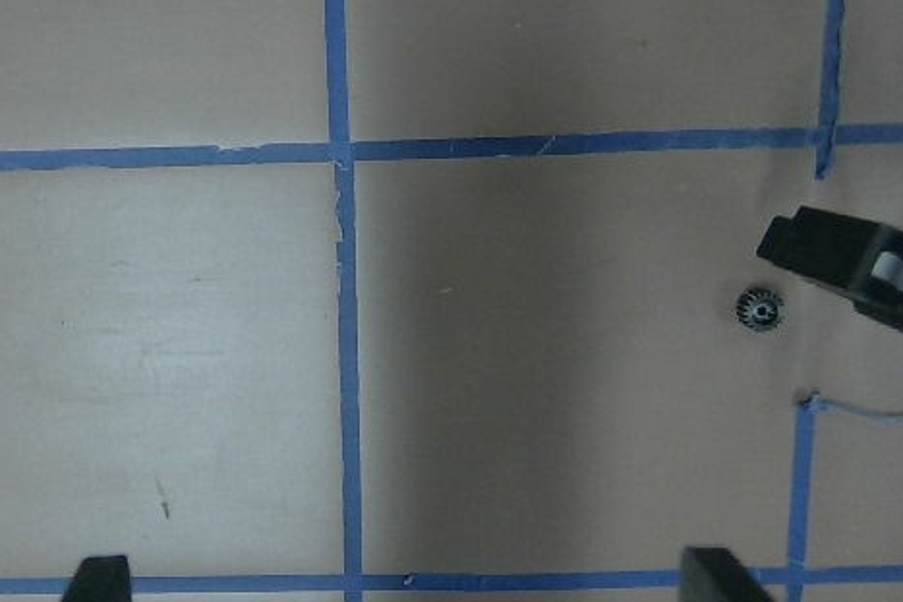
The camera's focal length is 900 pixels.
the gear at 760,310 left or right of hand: right
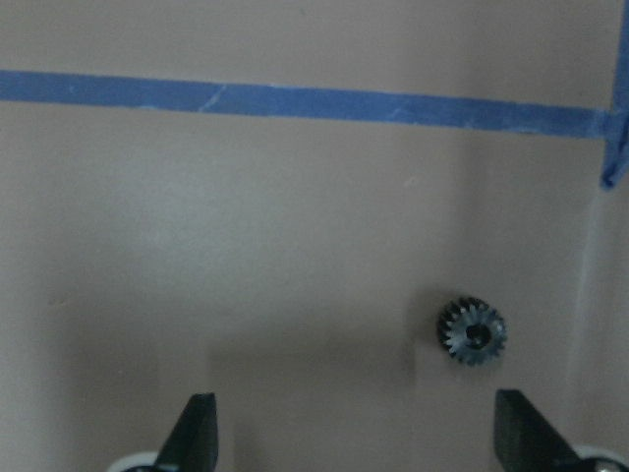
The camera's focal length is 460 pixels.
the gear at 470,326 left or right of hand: right
